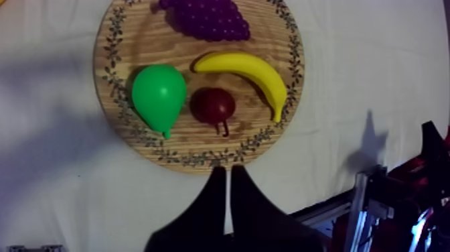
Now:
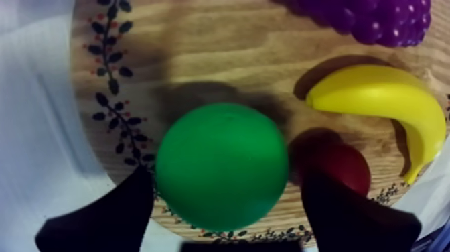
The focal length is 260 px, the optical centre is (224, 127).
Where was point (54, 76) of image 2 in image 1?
[83, 61]
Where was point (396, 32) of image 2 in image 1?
[224, 30]
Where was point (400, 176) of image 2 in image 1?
[270, 120]
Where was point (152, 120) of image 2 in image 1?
[127, 80]
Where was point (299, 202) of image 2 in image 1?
[205, 133]
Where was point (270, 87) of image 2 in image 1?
[178, 67]
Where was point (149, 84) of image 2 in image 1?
[127, 65]
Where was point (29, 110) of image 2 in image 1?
[66, 77]
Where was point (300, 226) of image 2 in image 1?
[210, 152]
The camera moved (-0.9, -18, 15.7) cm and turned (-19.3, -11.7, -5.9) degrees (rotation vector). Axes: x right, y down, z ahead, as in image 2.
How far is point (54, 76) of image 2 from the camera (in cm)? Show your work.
Same point in image 1: (83, 61)
Lens distortion: too large to triangulate
Depth ≈ 13.7 cm
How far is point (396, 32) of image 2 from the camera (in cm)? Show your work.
Same point in image 1: (224, 30)
Lens distortion: too large to triangulate
Depth ≈ 10.5 cm
